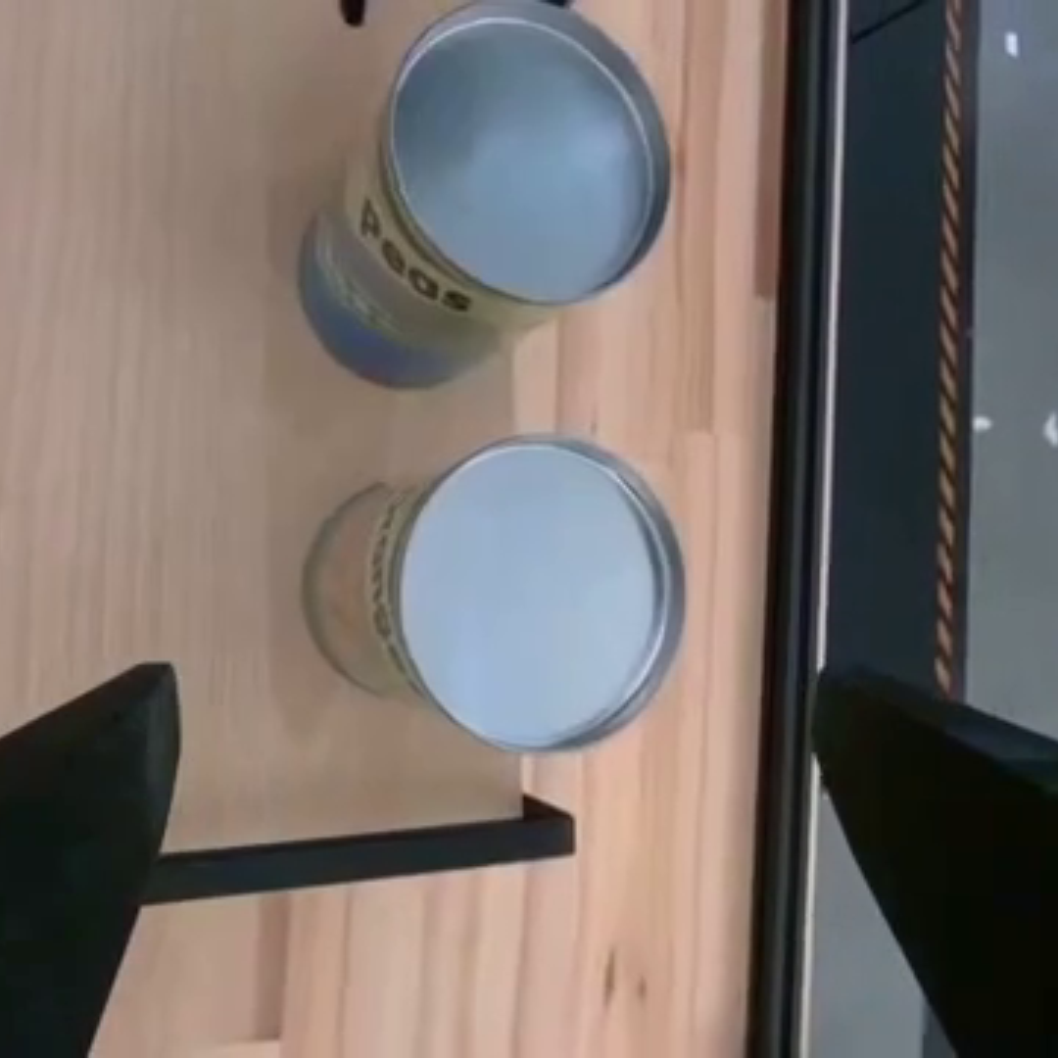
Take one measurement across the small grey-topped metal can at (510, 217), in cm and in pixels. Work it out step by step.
Real size ≈ 6.2 cm
Edge pixels: (374, 141), (618, 278)
Size in the image = √((618 − 374)² + (278 − 141)²) = 280 px
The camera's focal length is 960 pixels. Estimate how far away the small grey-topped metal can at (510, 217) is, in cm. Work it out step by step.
Distance = focal length × real size / size in the image = 960 × 6.2 / 280 = 21.3 cm
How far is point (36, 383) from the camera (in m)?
0.262
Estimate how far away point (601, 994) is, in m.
0.470
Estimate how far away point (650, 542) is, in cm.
21.8
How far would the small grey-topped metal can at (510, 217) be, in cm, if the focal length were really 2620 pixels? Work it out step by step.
Distance = focal length × real size / size in the image = 2620 × 6.2 / 280 = 58.0 cm
